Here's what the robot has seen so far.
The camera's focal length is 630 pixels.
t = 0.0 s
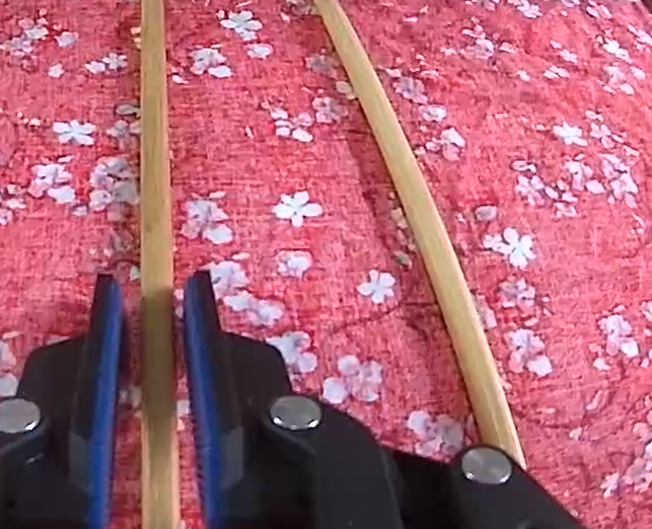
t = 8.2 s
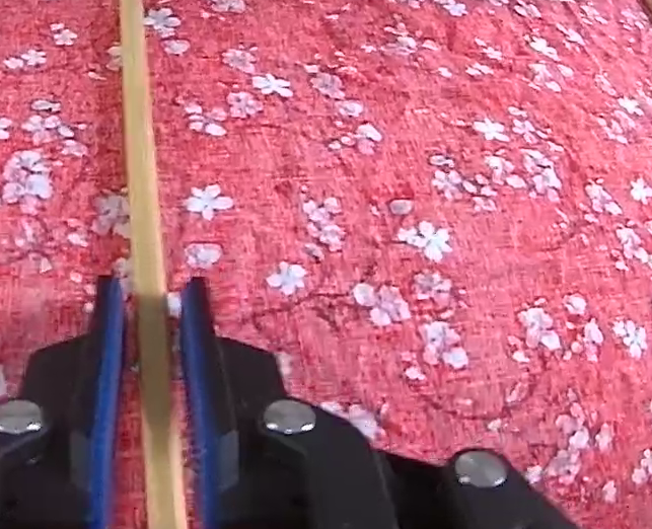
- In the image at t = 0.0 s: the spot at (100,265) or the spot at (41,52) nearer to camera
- The spot at (100,265).
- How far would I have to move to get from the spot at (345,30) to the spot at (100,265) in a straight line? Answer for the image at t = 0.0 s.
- 9.4 centimeters.
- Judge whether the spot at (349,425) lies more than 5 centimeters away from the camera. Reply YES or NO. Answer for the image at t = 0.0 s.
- YES.
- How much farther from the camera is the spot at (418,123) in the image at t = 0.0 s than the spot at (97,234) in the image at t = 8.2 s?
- 3.4 centimeters.
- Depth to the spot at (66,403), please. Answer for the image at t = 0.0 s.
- 8.0 centimeters.
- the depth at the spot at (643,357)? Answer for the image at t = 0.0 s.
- 14.1 centimeters.
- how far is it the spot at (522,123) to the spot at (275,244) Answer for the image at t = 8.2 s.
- 9.2 centimeters.
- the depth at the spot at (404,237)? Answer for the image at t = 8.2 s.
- 14.9 centimeters.
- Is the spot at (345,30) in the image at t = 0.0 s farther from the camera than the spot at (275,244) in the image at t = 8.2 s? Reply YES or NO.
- YES.
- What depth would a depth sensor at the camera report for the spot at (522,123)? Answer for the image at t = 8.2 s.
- 18.2 centimeters.
